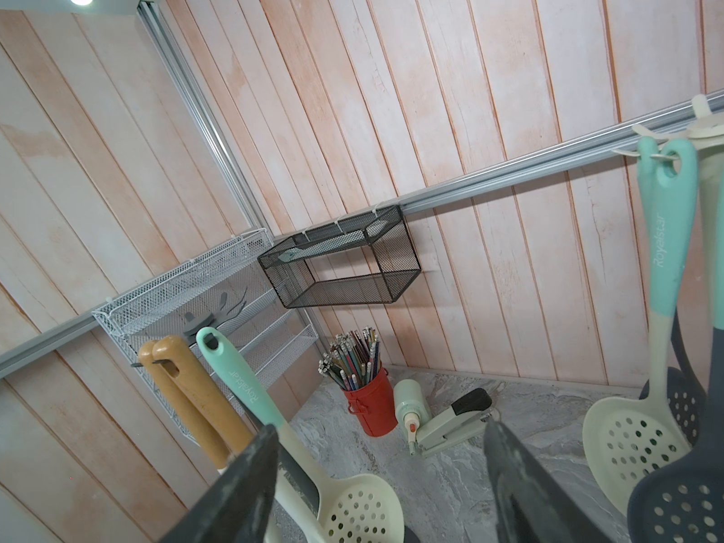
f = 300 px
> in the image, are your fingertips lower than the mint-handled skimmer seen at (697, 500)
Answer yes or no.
No.
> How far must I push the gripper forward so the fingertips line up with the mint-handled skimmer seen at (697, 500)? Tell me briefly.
Looks like 75 millimeters.
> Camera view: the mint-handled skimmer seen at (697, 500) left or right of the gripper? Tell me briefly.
Right, I think.
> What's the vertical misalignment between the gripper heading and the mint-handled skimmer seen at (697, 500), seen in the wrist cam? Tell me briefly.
Target offset 167 millimeters down.
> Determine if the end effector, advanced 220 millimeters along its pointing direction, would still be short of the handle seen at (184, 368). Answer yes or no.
No.
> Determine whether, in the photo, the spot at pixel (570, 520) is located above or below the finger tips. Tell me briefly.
The spot at pixel (570, 520) appears below the finger tips in the photo.
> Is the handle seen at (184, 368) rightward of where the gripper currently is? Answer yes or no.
No.
